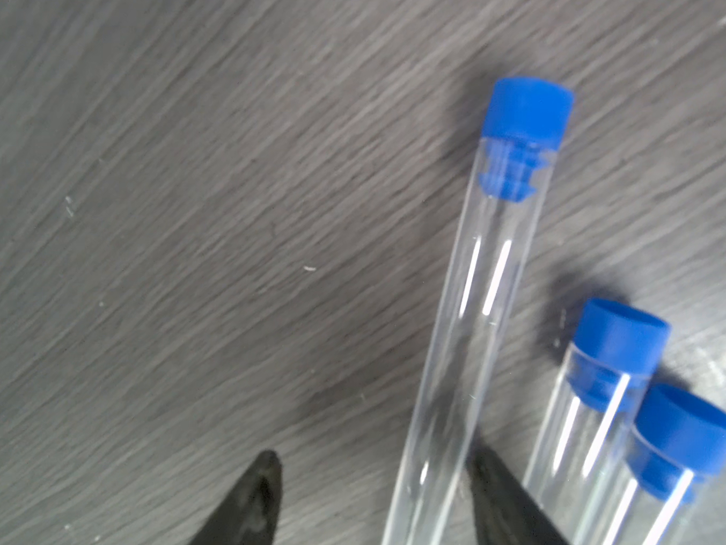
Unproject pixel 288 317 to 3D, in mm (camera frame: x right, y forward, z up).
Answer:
(-20, 99, -12)

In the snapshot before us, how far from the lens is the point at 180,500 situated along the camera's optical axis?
11.8cm

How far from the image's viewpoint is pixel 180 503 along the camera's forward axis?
0.390 ft

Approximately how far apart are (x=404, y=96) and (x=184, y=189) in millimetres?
63

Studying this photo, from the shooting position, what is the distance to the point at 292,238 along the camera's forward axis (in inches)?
3.75

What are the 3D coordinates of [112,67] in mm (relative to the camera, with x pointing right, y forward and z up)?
(-68, 97, 52)

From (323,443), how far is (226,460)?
33 mm

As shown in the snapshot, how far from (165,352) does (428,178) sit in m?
0.091

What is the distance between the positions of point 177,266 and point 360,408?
0.064 m

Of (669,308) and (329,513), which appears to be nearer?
(669,308)

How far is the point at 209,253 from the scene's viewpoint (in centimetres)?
10.1

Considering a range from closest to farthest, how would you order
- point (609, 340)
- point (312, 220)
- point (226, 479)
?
1. point (609, 340)
2. point (312, 220)
3. point (226, 479)

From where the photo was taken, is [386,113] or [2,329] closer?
[386,113]

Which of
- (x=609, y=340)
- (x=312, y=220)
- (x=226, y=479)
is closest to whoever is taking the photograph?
(x=609, y=340)

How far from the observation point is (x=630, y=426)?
0.258 feet

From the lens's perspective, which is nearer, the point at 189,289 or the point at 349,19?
the point at 349,19

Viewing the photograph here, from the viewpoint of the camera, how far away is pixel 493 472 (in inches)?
3.22

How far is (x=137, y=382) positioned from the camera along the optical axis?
0.113 metres

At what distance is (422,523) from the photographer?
0.101 meters

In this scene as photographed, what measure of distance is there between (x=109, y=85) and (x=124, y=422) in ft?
0.315

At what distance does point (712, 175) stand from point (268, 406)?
11.9cm

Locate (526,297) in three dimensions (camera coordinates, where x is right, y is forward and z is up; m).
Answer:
(0.039, 0.086, -0.006)

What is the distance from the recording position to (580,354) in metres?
0.077
